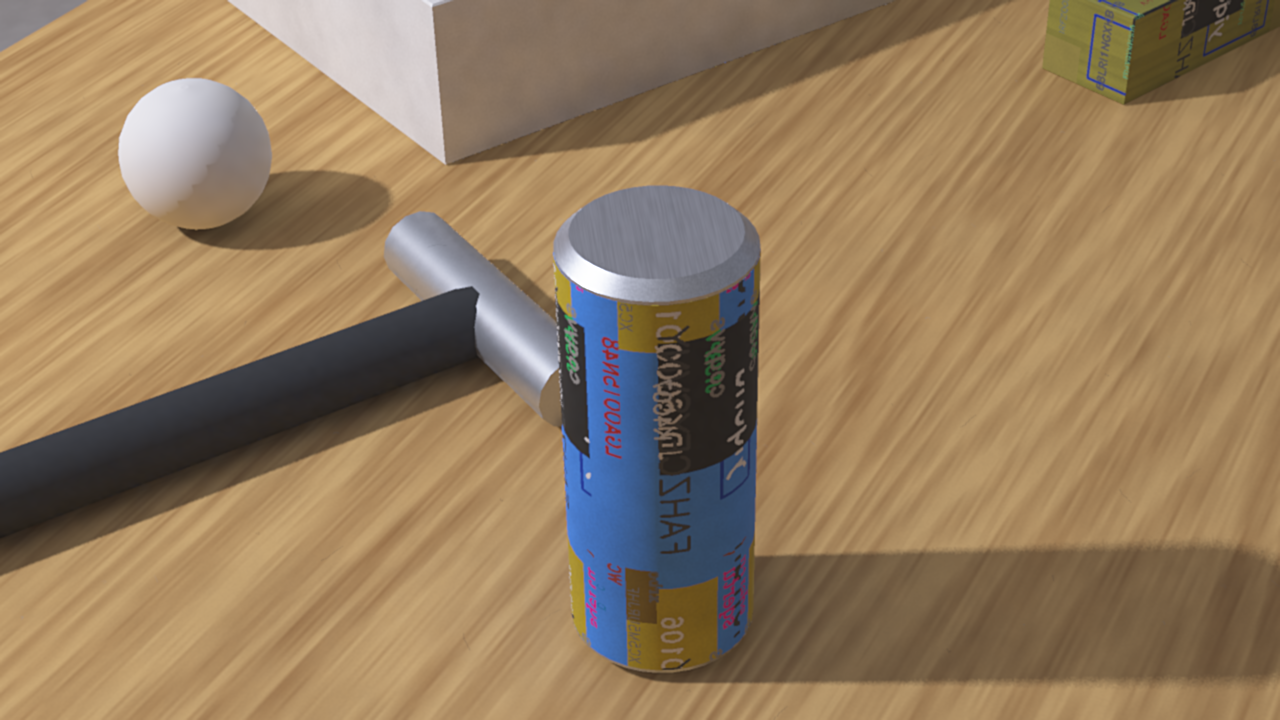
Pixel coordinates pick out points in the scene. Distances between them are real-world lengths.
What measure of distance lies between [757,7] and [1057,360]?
0.25 metres

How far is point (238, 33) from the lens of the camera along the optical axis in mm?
904

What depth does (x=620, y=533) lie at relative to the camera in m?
0.54

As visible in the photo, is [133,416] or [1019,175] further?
[1019,175]

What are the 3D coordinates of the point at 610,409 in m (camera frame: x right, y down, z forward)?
(-0.008, 0.013, 0.512)

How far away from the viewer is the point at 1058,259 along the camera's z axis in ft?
2.43

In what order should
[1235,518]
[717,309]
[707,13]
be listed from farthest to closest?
[707,13] → [1235,518] → [717,309]

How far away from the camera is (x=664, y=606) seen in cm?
54.8

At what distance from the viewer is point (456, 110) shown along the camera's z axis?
2.603 ft

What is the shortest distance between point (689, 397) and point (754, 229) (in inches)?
1.84

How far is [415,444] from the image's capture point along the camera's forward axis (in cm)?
65.6

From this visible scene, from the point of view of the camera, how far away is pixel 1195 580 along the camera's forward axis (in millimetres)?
596

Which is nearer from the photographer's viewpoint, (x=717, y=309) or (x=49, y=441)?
(x=717, y=309)

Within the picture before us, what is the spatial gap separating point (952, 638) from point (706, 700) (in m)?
0.08

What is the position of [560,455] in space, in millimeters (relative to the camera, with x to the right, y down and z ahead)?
(-26, 31, 650)

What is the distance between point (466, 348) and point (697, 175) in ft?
0.52

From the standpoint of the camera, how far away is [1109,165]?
2.607ft

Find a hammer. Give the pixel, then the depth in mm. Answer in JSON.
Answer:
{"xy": [302, 381], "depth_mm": 650}
